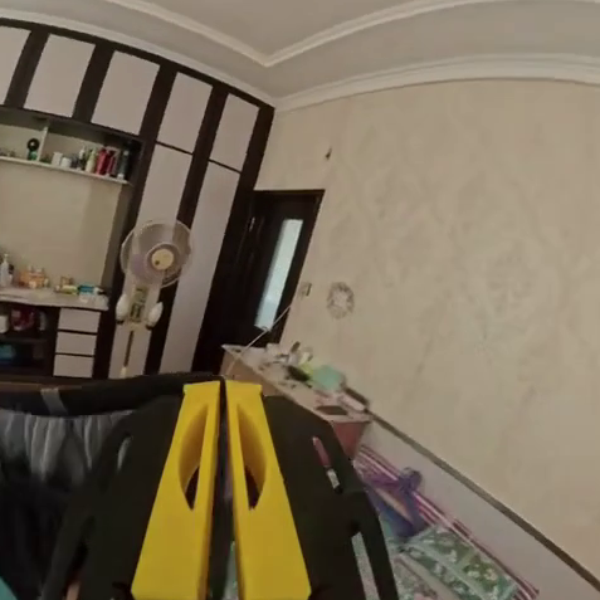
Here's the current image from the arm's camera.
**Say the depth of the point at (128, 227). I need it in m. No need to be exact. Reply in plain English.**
The range from the camera to the point at (128, 227) is 3.0 m.

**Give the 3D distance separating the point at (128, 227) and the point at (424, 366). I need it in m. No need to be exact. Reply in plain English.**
In the real scene, the point at (128, 227) and the point at (424, 366) are separated by 2.7 m, point to point.

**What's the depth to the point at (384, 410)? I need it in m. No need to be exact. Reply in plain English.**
The distance from the camera to the point at (384, 410) is 2.2 m.

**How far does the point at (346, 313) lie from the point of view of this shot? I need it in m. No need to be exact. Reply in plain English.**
The range from the camera to the point at (346, 313) is 2.6 m.

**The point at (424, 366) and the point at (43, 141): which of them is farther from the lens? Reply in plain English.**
Ranking the point at (424, 366) and the point at (43, 141) by depth, the farther comes out as the point at (43, 141).

